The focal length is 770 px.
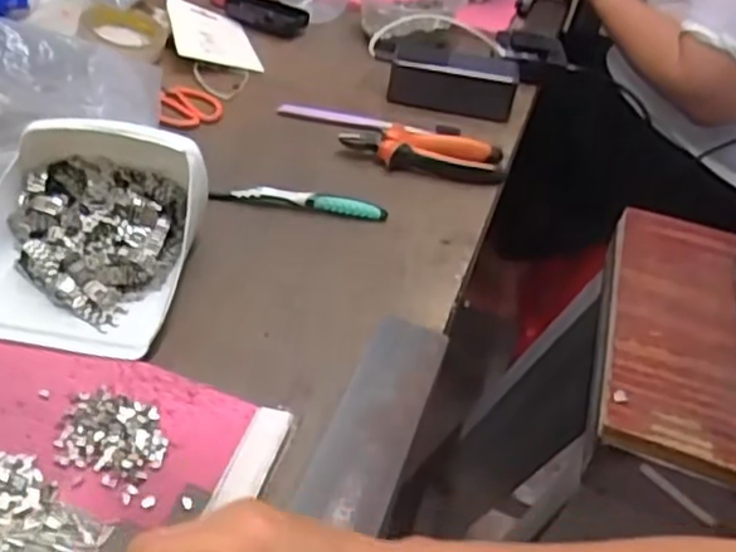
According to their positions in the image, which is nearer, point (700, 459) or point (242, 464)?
point (242, 464)

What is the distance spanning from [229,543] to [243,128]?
512 mm

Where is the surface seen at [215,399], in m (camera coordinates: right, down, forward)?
(-0.094, 0.074, 0.471)

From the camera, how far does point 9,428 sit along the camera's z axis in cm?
43.0

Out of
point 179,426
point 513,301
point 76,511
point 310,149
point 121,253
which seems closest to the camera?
point 76,511

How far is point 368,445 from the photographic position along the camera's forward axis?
47.5cm

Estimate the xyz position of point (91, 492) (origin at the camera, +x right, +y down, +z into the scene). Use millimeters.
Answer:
(-149, 115, 409)

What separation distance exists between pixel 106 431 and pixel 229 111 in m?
0.430

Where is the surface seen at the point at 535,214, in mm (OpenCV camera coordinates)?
(229, -90, 1126)

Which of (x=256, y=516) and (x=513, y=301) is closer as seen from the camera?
(x=256, y=516)

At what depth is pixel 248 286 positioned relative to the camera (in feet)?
1.900

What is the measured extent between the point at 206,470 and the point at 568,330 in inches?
20.18

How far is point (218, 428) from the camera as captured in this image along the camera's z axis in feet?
1.493

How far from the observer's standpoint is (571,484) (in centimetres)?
62.1

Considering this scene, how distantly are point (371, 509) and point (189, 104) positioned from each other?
18.44 inches

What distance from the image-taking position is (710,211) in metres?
1.149

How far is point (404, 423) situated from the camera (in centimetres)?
49.4

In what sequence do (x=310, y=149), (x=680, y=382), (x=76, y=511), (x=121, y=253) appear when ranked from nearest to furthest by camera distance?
(x=76, y=511), (x=121, y=253), (x=680, y=382), (x=310, y=149)

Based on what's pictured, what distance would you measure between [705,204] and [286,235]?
0.736 meters

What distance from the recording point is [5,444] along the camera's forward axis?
42.2cm

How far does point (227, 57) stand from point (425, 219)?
0.336m

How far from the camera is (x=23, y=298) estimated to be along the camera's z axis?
0.508 m

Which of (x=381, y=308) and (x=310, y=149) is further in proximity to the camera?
(x=310, y=149)
